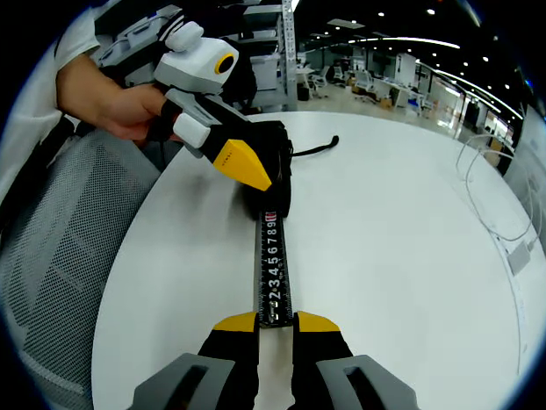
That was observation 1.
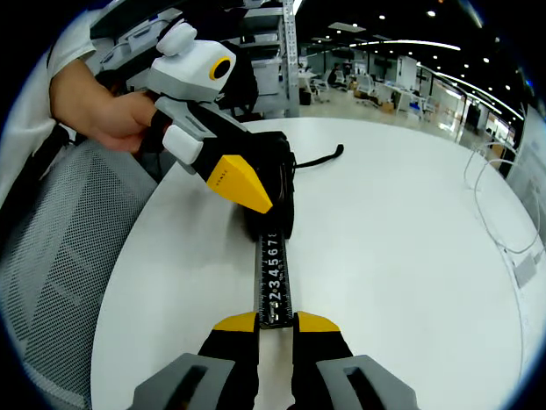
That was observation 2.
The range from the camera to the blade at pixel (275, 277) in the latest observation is 12.6 cm.
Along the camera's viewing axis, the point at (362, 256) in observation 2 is 15.6 cm out.
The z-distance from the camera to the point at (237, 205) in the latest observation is 22.2 cm.
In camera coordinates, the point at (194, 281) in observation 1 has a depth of 14.8 cm.
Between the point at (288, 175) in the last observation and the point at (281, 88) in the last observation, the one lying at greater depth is the point at (281, 88) in the last observation.
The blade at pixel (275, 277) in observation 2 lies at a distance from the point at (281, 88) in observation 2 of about 121.4 cm.
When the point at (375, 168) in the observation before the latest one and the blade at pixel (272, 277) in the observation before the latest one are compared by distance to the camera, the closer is the blade at pixel (272, 277) in the observation before the latest one.
